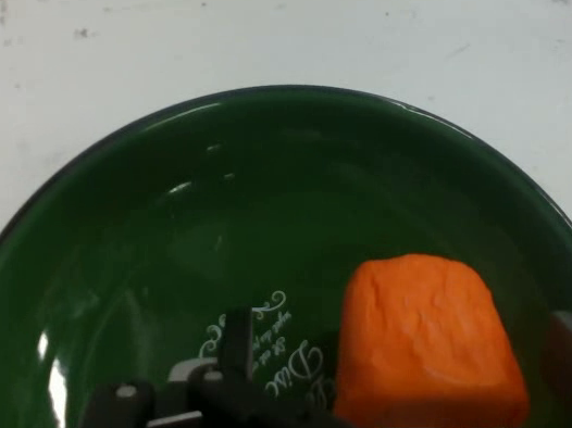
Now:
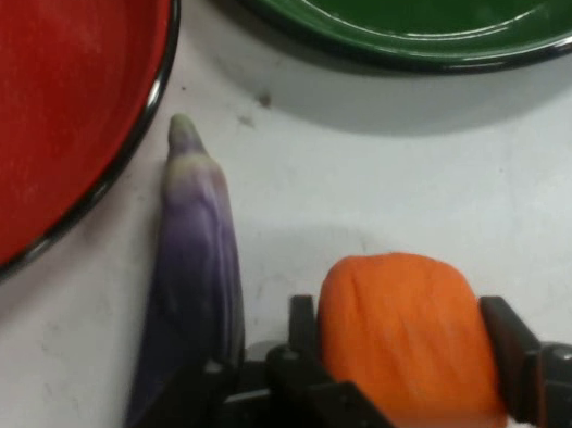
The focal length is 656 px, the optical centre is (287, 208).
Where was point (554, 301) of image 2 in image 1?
out of view
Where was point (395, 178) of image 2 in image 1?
out of view
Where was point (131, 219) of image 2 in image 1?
out of view
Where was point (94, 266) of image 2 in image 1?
out of view
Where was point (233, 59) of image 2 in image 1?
out of view
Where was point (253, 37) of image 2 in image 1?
out of view
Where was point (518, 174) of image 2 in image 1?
out of view
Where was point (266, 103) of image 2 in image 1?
out of view
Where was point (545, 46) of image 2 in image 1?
out of view
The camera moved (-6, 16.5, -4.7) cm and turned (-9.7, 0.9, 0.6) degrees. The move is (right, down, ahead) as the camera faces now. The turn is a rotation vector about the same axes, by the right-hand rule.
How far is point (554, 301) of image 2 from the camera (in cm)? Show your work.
In image 1: out of view, so can't triangulate
Depth ≈ 22.4 cm
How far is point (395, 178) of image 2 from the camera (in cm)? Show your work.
In image 1: out of view, so can't triangulate
Depth ≈ 24.0 cm
